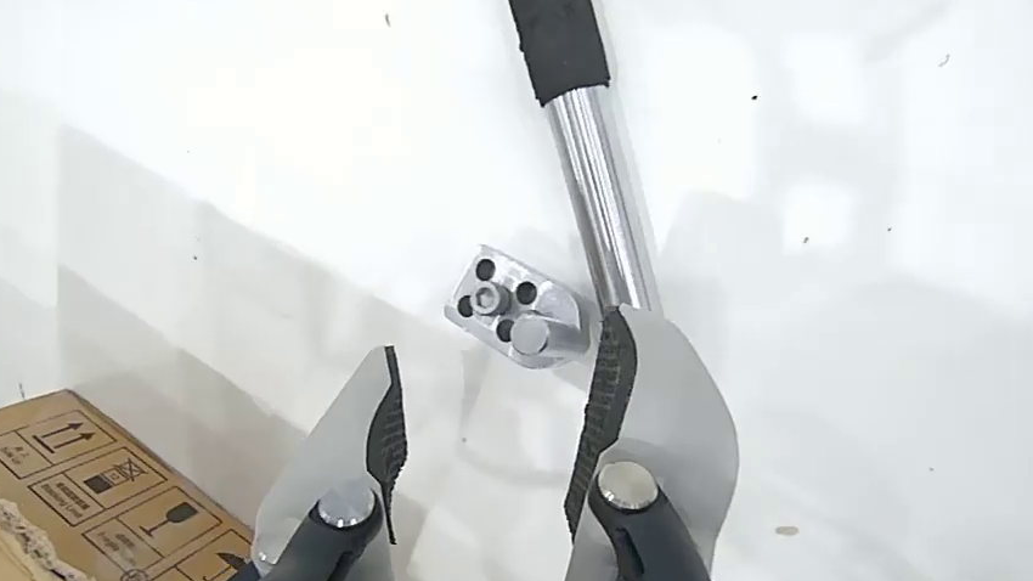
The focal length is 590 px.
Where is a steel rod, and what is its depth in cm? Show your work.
Location: (603, 180)
Edges: (518, 30), (593, 10)
Span in pixels = sqrt((593 - 518)^2 + (30 - 10)^2) = 78 px
True span ≈ 1.9 cm
Distance = focal length * true span / span in pixels = 590 * 1.9 / 78 = 14.4 cm
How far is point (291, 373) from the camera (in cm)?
23.2
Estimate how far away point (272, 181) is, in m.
0.21
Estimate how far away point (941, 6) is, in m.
0.12
